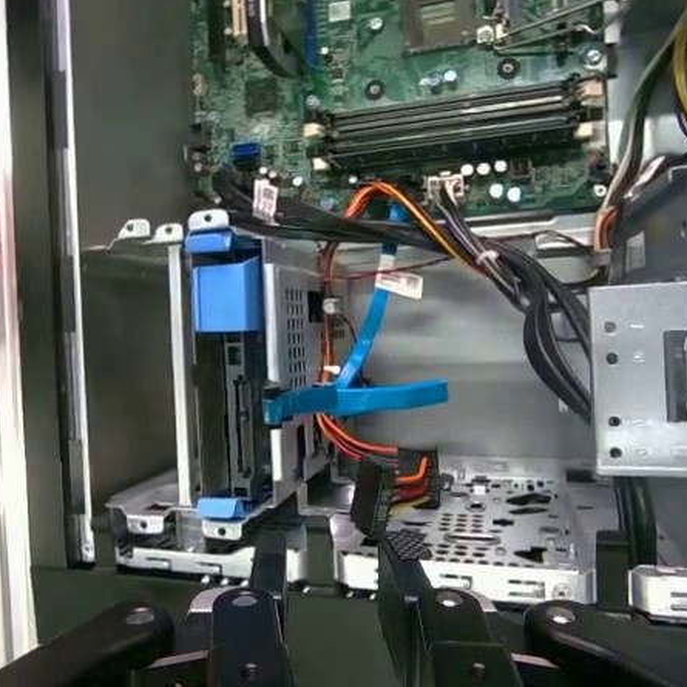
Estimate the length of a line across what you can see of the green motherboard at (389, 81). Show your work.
Actual size ≈ 24.2 cm
Edges: (195, 81), (604, 81)
Size in pixels = 604 − 195 = 409 px
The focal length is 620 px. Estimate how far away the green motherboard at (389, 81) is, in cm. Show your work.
Distance = focal length × actual size / size in pixels = 620 × 24.2 / 409 = 36.7 cm
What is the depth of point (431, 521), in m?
0.28
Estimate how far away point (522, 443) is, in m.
0.36
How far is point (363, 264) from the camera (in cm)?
35.4
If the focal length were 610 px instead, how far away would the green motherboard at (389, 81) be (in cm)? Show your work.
Distance = focal length × actual size / size in pixels = 610 × 24.2 / 409 = 36.1 cm
